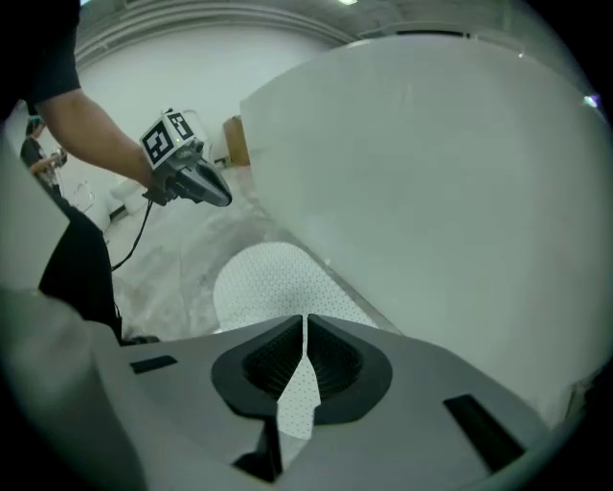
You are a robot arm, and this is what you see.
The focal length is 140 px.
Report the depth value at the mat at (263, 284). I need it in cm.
47.9 cm
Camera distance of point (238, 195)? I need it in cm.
106.3 cm
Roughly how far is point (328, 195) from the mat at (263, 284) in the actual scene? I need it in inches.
13.9 in
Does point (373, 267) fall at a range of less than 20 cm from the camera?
No
